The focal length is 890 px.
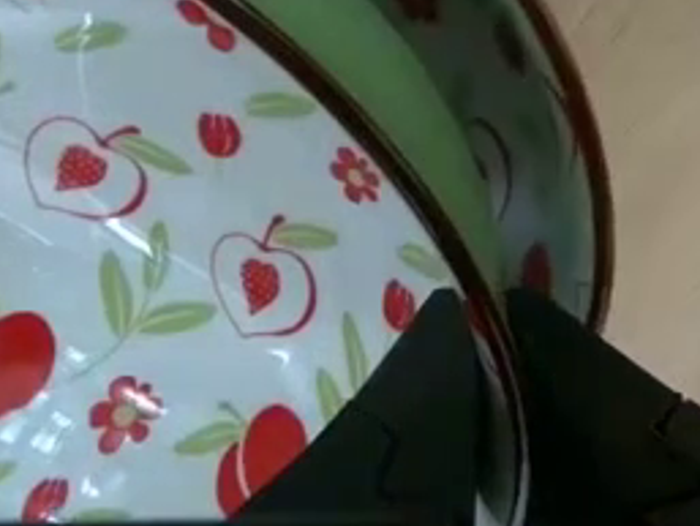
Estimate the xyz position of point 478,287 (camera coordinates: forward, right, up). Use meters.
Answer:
(0.091, 0.013, -0.002)

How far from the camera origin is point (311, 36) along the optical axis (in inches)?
3.52

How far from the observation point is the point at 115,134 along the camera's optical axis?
14.4 cm

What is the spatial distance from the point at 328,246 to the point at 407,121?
45mm

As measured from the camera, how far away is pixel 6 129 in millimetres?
147

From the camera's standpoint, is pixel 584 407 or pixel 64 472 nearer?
pixel 584 407

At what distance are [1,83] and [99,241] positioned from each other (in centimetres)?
3.0

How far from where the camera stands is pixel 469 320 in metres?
0.092

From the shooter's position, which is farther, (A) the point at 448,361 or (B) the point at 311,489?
(A) the point at 448,361

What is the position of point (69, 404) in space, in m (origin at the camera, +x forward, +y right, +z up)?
(0.158, -0.047, -0.024)

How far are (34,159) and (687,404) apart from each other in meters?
0.114

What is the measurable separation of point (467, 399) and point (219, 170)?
75mm

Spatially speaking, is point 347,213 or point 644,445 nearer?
point 644,445

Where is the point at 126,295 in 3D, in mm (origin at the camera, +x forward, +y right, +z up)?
(155, -38, -5)

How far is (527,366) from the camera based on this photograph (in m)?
0.088

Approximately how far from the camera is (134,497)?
15.2cm

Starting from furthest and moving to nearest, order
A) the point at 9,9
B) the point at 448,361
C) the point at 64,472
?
the point at 64,472, the point at 9,9, the point at 448,361

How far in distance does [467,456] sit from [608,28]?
0.096 metres

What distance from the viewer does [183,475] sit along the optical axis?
0.494 feet

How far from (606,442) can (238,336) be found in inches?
3.47

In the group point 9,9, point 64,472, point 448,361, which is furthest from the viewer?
point 64,472

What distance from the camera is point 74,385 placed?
158 millimetres

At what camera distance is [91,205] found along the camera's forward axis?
0.499ft
